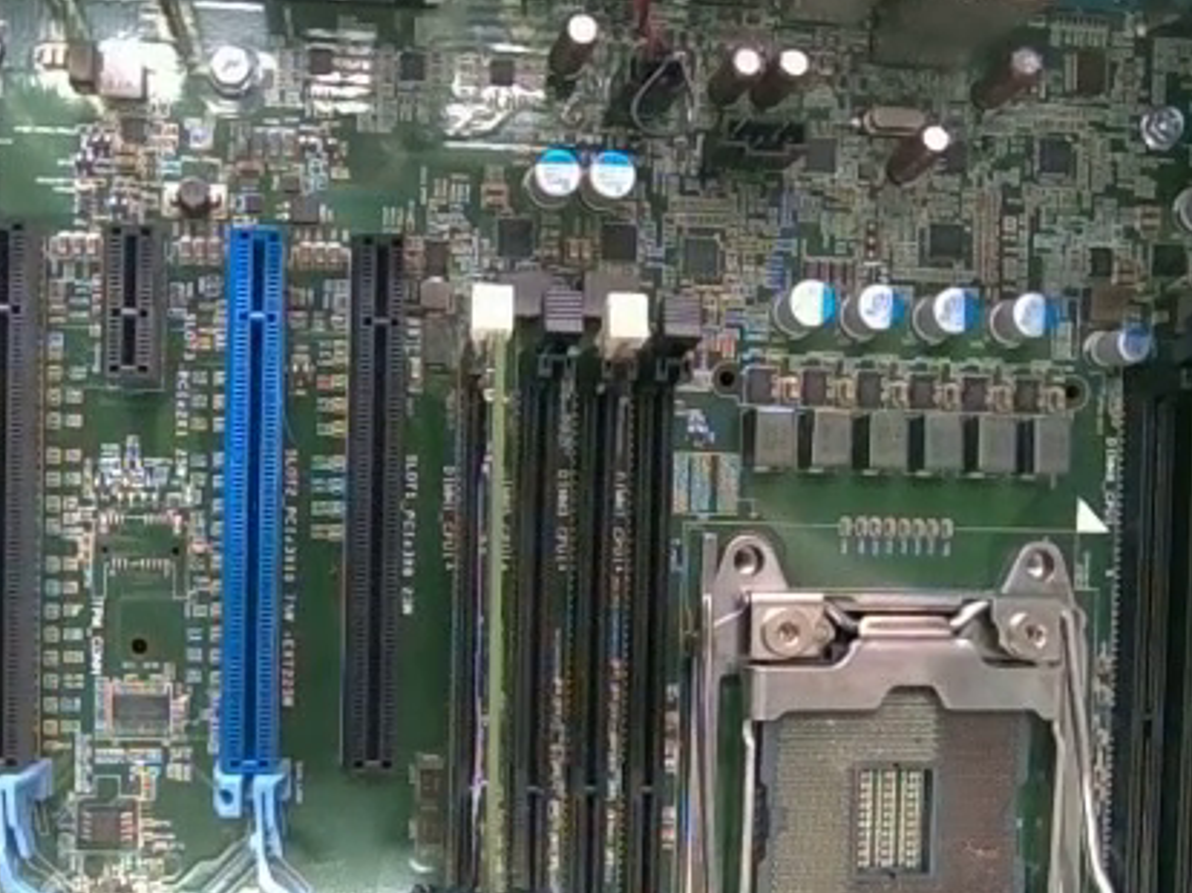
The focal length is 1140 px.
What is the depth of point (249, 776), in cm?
18.8
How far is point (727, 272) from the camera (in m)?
0.202
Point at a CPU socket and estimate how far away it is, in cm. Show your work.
Position in the image: (888, 845)
Edge pixels: (683, 804), (1094, 817)
Size in pixels = sqrt((1094 - 683)^2 + (817 - 804)^2) = 411 px
Actual size: about 7.8 cm
Distance = focal length * actual size / size in pixels = 1140 * 7.8 / 411 = 21.6 cm
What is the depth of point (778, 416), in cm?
20.0
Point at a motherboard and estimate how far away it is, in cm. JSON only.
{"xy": [197, 488], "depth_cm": 19.5}
